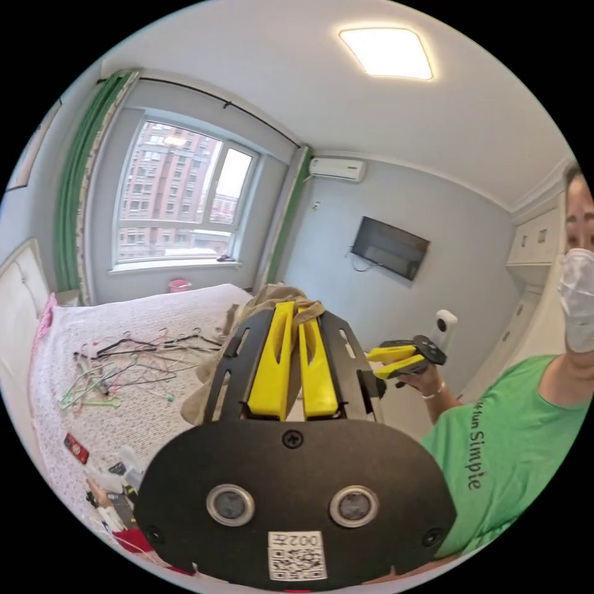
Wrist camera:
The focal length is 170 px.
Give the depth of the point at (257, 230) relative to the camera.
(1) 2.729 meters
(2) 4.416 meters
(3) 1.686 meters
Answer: 1
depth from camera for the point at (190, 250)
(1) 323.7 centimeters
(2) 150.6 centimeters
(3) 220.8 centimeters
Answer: 3
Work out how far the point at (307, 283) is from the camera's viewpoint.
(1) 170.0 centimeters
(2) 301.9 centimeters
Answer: 2
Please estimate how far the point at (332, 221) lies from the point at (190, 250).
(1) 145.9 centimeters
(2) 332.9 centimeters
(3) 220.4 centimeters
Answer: 3
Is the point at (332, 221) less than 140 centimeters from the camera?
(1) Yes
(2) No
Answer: 2
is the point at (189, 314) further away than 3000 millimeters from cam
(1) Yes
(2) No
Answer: 2
